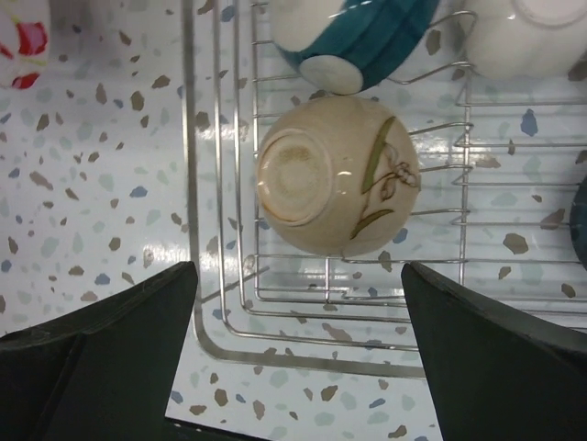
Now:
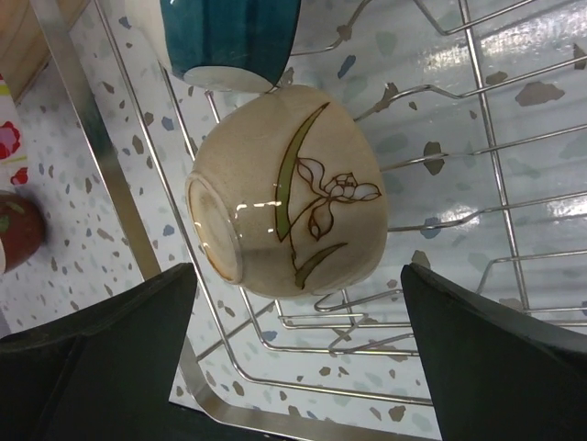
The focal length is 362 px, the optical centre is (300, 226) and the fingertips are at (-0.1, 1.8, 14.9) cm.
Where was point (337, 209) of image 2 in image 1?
[398, 184]
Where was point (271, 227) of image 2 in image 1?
[360, 181]
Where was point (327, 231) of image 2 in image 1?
[389, 197]
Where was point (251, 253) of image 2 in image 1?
[336, 197]
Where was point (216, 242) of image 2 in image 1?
[281, 190]
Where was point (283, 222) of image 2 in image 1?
[369, 181]
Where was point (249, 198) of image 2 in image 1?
[351, 157]
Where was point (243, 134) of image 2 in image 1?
[344, 115]
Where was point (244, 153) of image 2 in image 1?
[348, 126]
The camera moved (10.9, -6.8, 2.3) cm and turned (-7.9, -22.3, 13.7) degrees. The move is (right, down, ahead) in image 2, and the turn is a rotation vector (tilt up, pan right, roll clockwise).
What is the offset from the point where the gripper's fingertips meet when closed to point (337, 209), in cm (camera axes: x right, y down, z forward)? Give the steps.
Same point in image 1: (398, 184)
Lens distortion: small
Corrected for the turn = (398, 184) rotated by (7.9, 22.3, -13.7) degrees = (559, 70)
Shift in x = 559 − 337 = 222 px
Pixels from centre = 559 − 300 = 259 px
Depth = (focal length × move right − pixels from centre × move ahead) ÷ shift = (362 × 10.9 − 259 × 2.3) ÷ 222 = (3945.8 − 595.7) ÷ 222 = 3350.1 ÷ 222 = 15.1 cm
Right of the camera = (x − centre x) × depth ÷ focal length = (337 − 300) × 15.1 ÷ 362 = 1.5 cm
Down from the camera = (y − centre y) × depth ÷ focal length = (209 − 226) × 15.1 ÷ 362 = -0.7 cm
From the fingertips = (right, down, depth) − fingertips = (1.5, -0.7, 15.1) − (-0.1, 1.8, 14.9) = (1.6, -2.5, 0.2) cm
Is that point where the fingertips would close? no
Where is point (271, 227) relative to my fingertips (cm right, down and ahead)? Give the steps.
Same point in image 1: (360, 181)
Lens distortion: small
Corrected for the turn = (360, 181) rotated by (7.9, 22.3, -13.7) degrees = (505, 83)
Shift in x = 505 − 271 = 234 px
Pixels from centre = 505 − 300 = 205 px
Depth = (focal length × move right − pixels from centre × move ahead) ÷ shift = (362 × 10.9 − 205 × 2.3) ÷ 234 = (3945.8 − 471.5) ÷ 234 = 3474.3 ÷ 234 = 14.8 cm
Right of the camera = (x − centre x) × depth ÷ focal length = (271 − 300) × 14.8 ÷ 362 = -1.2 cm
Down from the camera = (y − centre y) × depth ÷ focal length = (227 − 226) × 14.8 ÷ 362 = 0.0 cm
From the fingertips = (right, down, depth) − fingertips = (-1.2, 0.0, 14.8) − (-0.1, 1.8, 14.9) = (-1.1, -1.8, -0.1) cm
Is that point where the fingertips would close? maybe
